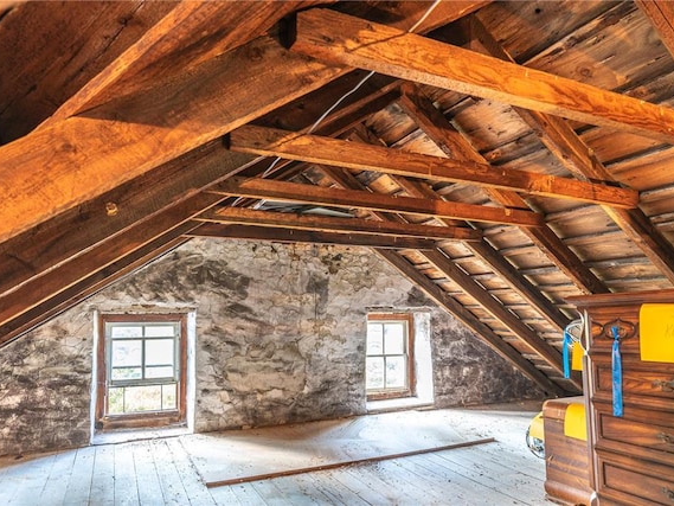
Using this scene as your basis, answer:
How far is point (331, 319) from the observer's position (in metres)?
5.09

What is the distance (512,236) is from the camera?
3.84 meters

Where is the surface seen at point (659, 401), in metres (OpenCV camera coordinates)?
(1.34, 0.62, 1.89)

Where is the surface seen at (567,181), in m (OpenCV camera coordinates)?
(1.27, -0.39, 2.51)

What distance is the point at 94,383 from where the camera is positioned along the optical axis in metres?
4.28

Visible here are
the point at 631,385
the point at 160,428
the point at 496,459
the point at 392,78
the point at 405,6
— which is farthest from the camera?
the point at 160,428

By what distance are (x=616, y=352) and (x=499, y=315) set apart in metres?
2.81

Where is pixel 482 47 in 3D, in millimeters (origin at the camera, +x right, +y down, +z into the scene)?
(683, -959, 2156)

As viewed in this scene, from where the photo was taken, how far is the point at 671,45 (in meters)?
1.75

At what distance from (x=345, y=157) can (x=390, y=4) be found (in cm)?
91

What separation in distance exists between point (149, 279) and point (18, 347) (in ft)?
3.82

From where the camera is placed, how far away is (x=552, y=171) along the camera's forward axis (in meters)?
3.00

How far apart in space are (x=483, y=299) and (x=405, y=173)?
2790 mm

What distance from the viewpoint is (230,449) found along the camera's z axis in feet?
13.1

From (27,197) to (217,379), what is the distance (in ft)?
13.4

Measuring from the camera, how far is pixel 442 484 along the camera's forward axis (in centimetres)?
325

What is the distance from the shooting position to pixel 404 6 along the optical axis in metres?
1.24

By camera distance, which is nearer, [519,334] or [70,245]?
[70,245]

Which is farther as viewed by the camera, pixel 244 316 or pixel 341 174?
pixel 244 316

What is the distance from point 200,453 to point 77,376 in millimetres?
1319

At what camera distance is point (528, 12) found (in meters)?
2.07

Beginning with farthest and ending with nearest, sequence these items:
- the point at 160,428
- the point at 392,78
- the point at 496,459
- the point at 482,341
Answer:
the point at 482,341
the point at 160,428
the point at 496,459
the point at 392,78

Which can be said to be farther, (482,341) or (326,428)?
(482,341)
